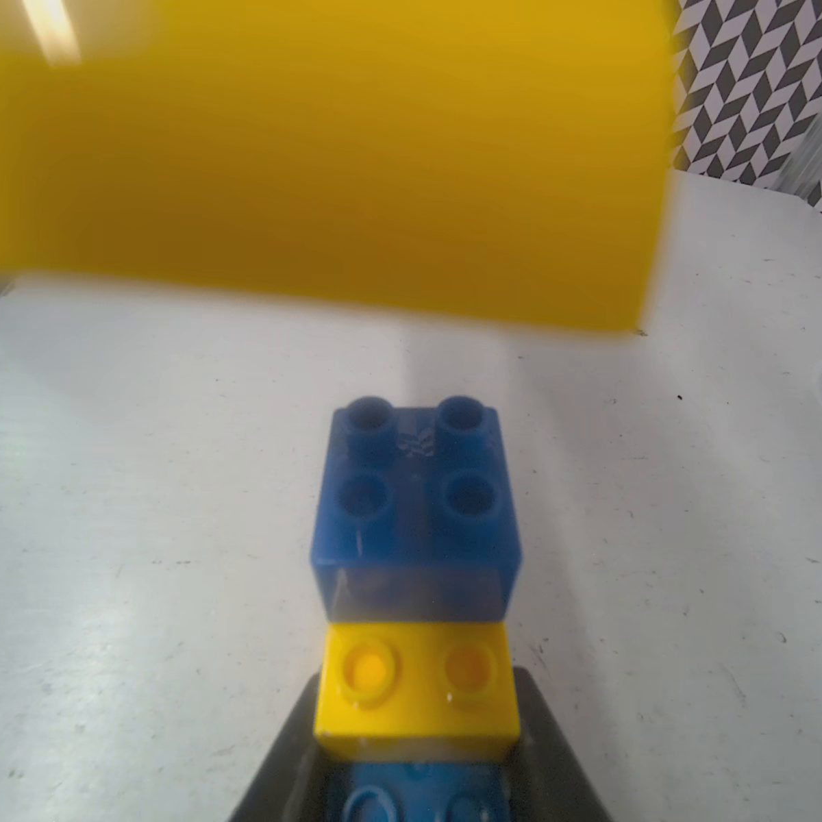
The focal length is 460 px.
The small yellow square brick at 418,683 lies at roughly 7.1 cm from the camera.
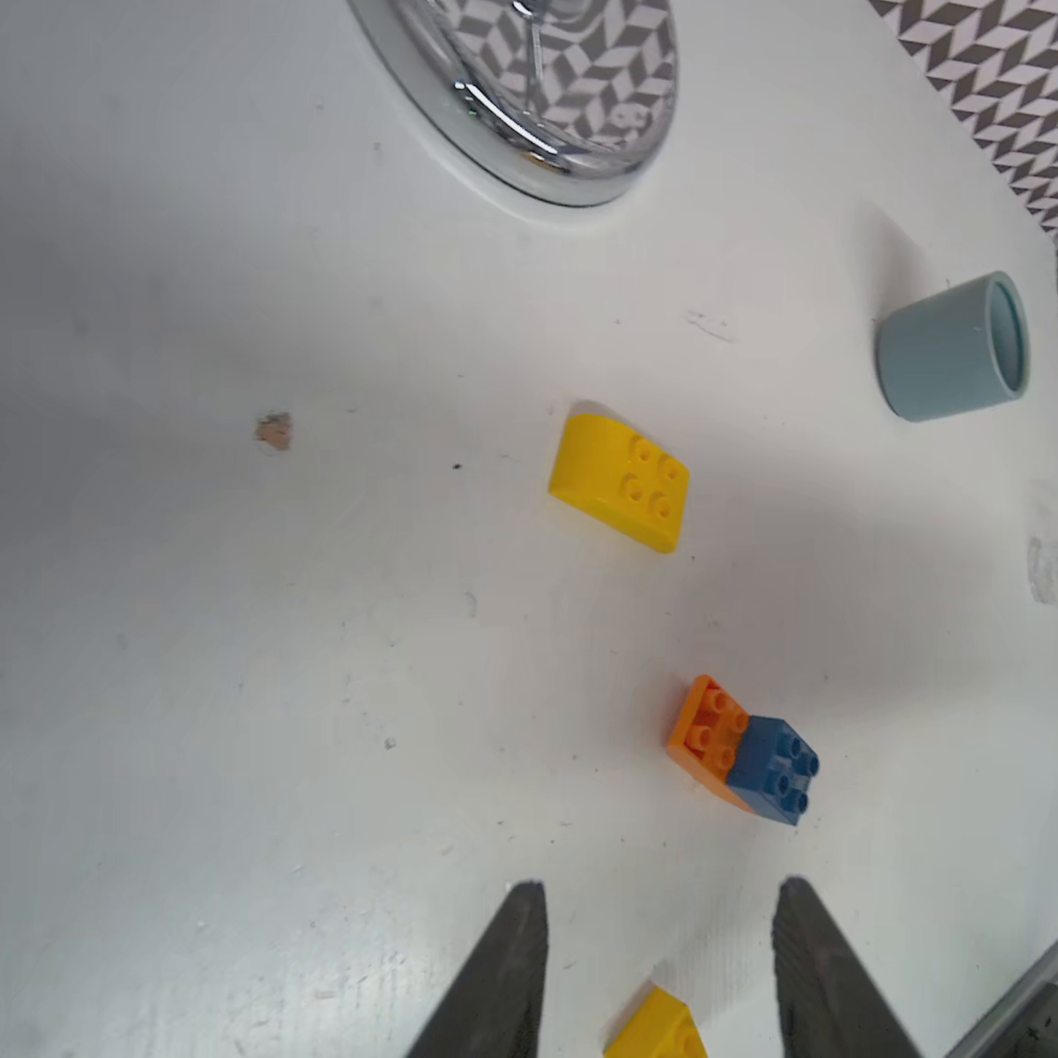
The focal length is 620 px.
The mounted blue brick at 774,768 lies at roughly 27.1 cm from the camera.
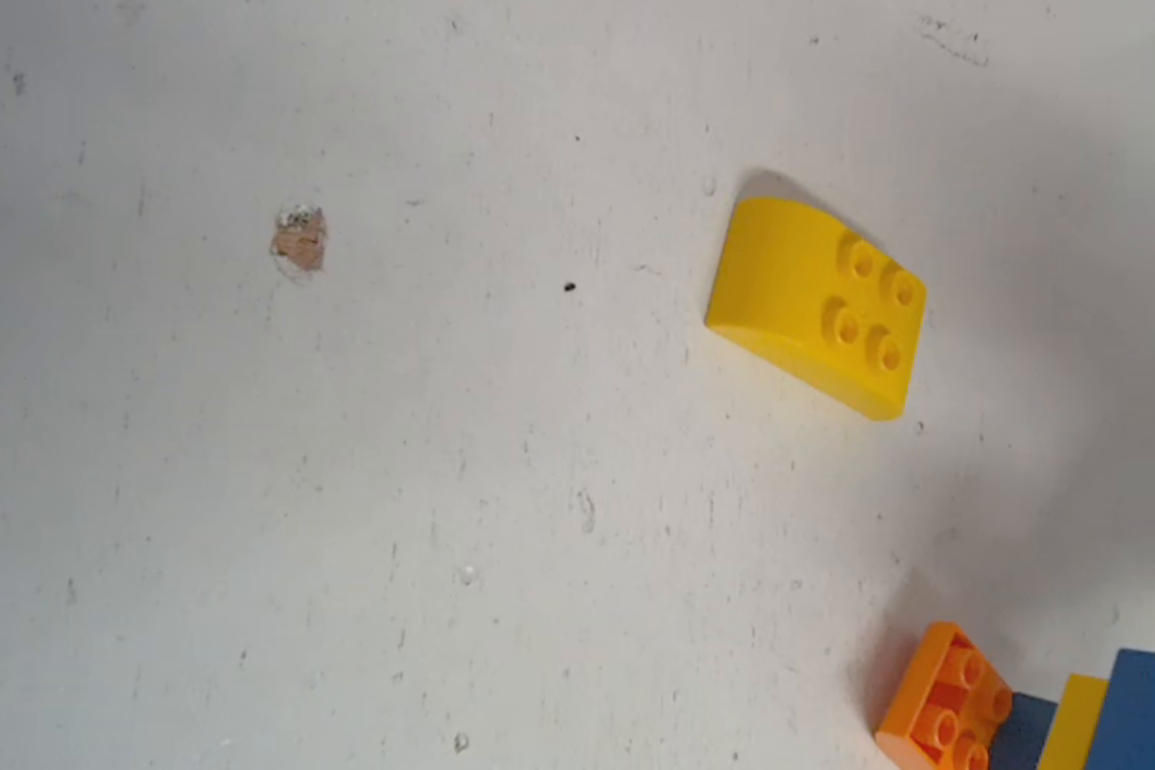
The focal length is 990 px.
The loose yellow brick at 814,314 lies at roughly 24.1 cm from the camera.
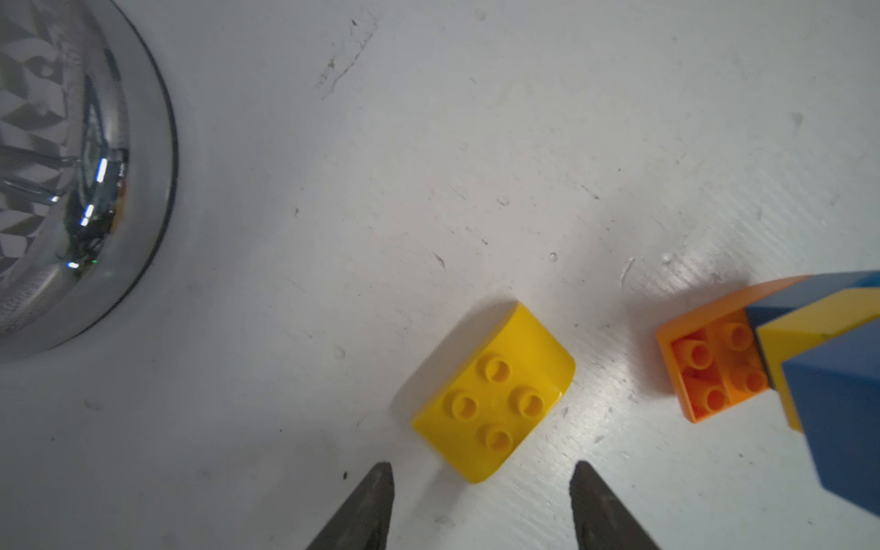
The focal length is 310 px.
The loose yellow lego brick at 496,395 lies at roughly 10.6 cm from the camera.
